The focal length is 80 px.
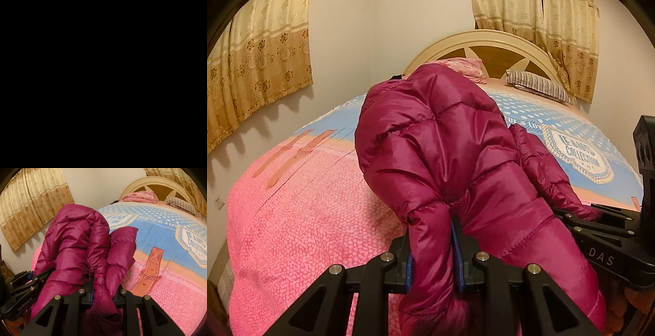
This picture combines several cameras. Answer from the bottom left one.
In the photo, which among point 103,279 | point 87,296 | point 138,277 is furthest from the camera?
point 138,277

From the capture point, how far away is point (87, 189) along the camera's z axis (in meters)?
1.487

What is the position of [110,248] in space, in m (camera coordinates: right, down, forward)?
(0.014, -0.012, 0.121)

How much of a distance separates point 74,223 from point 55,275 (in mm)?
91

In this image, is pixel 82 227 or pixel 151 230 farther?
pixel 151 230

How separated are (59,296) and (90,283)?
4.0 centimetres

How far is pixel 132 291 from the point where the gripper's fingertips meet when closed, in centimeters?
8.6

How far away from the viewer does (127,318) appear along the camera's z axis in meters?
0.042

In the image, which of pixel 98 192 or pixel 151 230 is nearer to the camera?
pixel 151 230

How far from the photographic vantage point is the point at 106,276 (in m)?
0.096

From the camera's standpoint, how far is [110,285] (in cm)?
8.3

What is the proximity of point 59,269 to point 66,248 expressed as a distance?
0.035m

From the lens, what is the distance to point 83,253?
114mm

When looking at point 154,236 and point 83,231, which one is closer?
point 83,231

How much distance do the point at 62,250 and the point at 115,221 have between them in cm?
41.2

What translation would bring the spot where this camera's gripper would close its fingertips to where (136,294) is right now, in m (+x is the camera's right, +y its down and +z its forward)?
(0.075, 0.049, 0.017)

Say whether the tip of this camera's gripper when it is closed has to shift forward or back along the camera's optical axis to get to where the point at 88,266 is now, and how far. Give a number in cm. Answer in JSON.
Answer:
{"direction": "back", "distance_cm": 2.0}

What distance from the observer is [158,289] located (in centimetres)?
13.4

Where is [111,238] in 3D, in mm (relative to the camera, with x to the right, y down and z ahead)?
(16, -28, 127)

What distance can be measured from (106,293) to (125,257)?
0.158 ft

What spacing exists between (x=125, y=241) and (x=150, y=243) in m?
0.205

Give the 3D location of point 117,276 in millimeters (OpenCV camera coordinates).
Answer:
(18, 24, 86)

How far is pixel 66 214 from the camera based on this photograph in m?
0.126

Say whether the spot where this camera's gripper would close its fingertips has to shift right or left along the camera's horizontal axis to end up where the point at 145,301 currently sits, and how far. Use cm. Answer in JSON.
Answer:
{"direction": "right", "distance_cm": 4.0}

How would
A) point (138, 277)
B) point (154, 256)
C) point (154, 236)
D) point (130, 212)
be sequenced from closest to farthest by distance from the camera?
point (138, 277)
point (154, 256)
point (154, 236)
point (130, 212)

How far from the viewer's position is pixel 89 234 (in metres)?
0.125

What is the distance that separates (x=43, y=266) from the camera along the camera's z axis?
12.9 cm
